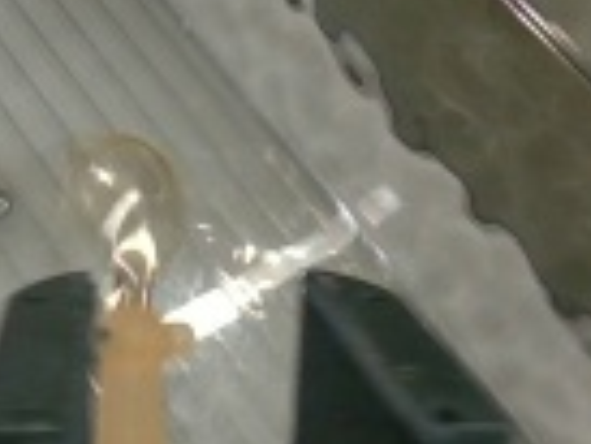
Is the distance from the camera to the spot at pixel (545, 101) greater than the distance to the spot at pixel (360, 66)?

no

Estimate the camera's range to the spot at pixel (558, 118).

Roughly 0.182 meters from the viewpoint.

In this picture, how far from the camera is the spot at pixel (489, 10)?

Approximately 0.183 meters.

Less than 0.52 meters between the lens and the spot at pixel (515, 303)?

yes

